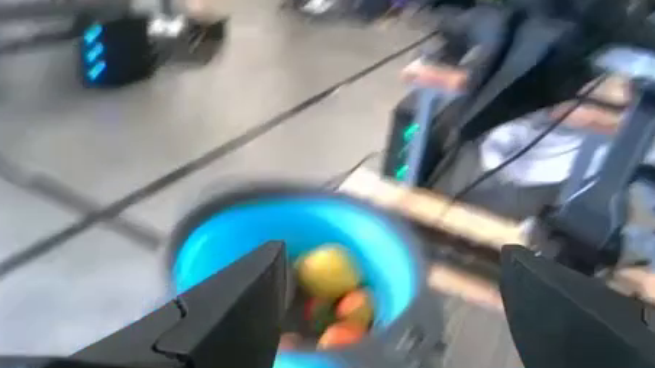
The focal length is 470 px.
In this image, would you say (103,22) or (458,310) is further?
(103,22)

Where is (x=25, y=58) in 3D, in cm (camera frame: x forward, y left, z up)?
(376.7, 234.2, 97.3)

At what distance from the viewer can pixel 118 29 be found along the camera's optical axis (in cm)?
333.5

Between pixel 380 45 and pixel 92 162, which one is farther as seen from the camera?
pixel 380 45

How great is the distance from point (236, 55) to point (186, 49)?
1.588 feet

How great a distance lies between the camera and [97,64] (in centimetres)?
334.9

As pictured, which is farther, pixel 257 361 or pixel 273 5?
pixel 273 5

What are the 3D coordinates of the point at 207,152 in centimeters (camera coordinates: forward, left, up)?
(275.9, 68.6, 17.9)

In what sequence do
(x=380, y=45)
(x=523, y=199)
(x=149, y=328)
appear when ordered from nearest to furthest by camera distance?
(x=149, y=328) < (x=523, y=199) < (x=380, y=45)

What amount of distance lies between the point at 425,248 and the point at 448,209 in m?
0.154

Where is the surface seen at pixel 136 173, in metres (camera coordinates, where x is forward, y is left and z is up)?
(2.491, 0.985, 0.055)

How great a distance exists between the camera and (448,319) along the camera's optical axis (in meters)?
0.418

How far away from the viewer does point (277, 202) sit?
0.437 metres

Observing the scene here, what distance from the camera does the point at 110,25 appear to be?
327.7 centimetres

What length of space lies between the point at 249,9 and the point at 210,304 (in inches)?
232.13

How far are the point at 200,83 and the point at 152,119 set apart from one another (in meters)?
0.734

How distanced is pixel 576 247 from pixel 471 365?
333 mm

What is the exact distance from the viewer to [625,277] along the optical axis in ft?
2.288

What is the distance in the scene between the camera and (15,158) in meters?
2.504

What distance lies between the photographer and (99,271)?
1.832m

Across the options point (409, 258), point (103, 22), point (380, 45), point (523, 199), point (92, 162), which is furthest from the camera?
point (380, 45)

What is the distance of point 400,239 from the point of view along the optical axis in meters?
0.394

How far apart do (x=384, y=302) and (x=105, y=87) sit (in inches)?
140.21
